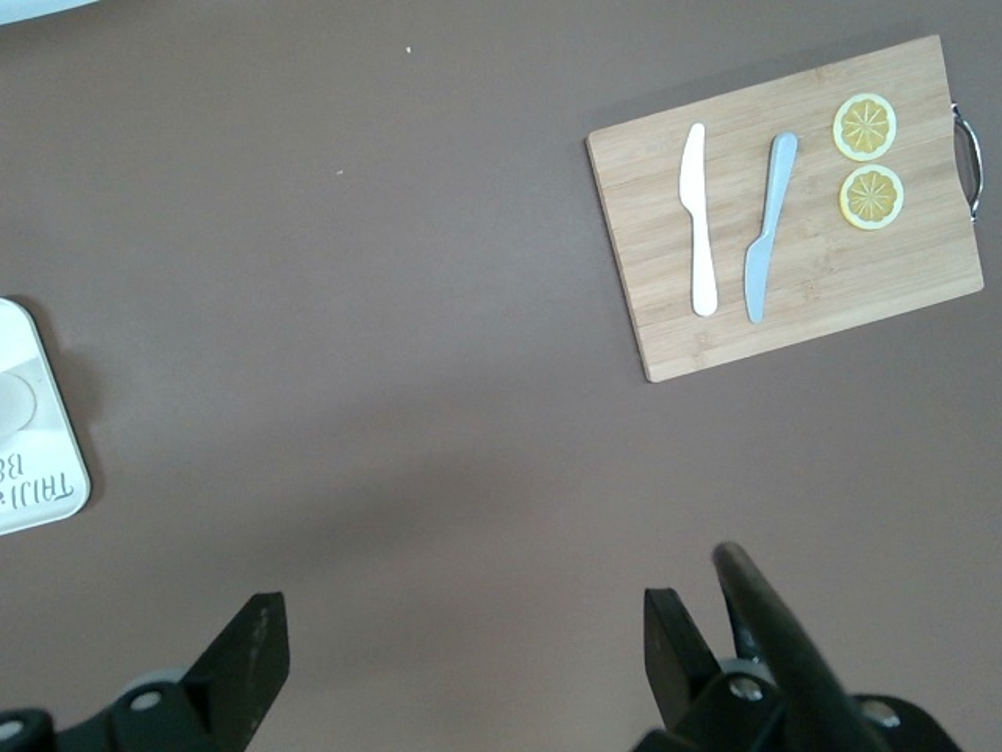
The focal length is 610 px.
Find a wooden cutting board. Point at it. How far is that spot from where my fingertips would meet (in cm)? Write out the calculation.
Where the fingertips would meet: pixel (464, 599), depth ≈ 16.4 cm
Wooden cutting board: pixel (814, 314), depth ≈ 56.6 cm
Ahead = object depth − fingertip depth = 56.6 − 16.4 = 40.2 cm
Right of the fingertips ≈ 30.2 cm
Down from the fingertips ≈ -12.0 cm
Total distance = √(ahead² + right² + down²) = √(40.2² + 30.2² + (-12.0)²) = 51.7 cm
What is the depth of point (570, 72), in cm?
55.3
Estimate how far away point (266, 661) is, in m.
0.14
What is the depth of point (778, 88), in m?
0.54
